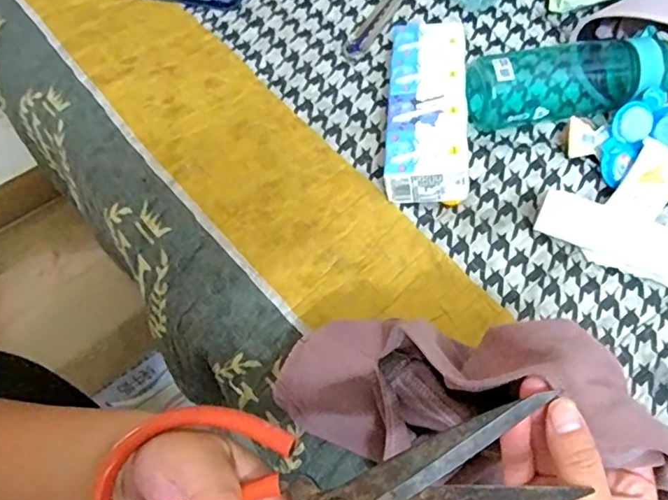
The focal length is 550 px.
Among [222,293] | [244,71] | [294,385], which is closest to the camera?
[294,385]

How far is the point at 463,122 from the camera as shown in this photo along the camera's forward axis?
503mm

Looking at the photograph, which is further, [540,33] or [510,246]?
[540,33]

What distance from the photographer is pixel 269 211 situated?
0.501 m

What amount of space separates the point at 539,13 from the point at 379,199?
324mm

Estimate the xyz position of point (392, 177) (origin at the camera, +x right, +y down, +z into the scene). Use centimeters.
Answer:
(5.4, -6.2, 48.4)

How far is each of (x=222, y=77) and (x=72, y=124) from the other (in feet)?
0.507

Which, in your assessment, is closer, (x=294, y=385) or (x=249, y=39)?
(x=294, y=385)

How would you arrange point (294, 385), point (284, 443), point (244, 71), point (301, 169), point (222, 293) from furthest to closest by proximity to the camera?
point (244, 71), point (301, 169), point (222, 293), point (294, 385), point (284, 443)

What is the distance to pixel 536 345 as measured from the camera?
252 mm

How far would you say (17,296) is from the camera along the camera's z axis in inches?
29.29

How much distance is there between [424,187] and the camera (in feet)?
1.597

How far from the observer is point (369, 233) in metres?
0.489

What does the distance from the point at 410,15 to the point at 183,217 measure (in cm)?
35.4

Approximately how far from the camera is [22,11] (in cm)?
68.5

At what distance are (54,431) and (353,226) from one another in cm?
27.6

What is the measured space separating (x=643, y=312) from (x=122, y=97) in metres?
0.531

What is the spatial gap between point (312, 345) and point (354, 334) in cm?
3.8

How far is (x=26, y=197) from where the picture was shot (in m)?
0.866

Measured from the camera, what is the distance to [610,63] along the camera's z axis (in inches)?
22.02

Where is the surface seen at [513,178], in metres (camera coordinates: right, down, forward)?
(0.178, -0.069, 0.533)

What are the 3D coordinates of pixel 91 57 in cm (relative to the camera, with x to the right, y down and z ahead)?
(-24.6, -19.6, 62.1)

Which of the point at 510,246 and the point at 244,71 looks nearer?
the point at 510,246
